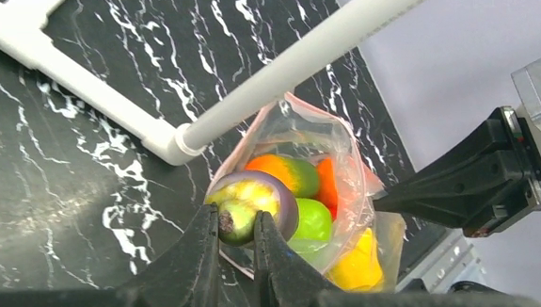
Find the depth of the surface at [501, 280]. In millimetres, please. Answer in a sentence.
Looking through the camera, the surface at [501, 280] is about 746 mm away.
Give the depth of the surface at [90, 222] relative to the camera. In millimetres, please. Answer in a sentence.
The surface at [90, 222] appears at a camera distance of 356 mm.
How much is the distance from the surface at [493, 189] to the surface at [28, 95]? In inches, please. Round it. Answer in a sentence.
The surface at [493, 189] and the surface at [28, 95] are 16 in apart.
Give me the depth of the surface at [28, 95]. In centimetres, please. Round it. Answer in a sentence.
From where the picture was taken, the surface at [28, 95] is about 36 cm away.
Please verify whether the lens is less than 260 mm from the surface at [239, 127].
no
